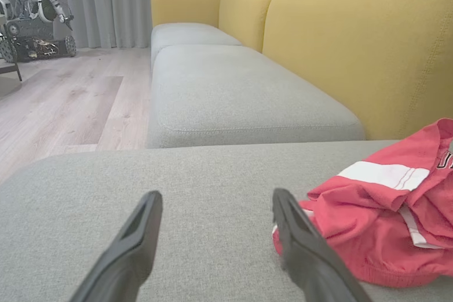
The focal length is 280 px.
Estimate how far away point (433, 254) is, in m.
0.25
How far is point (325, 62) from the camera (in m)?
0.97
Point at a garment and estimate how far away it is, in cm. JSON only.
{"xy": [400, 225], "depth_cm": 26.7}
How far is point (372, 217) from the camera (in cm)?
26.3
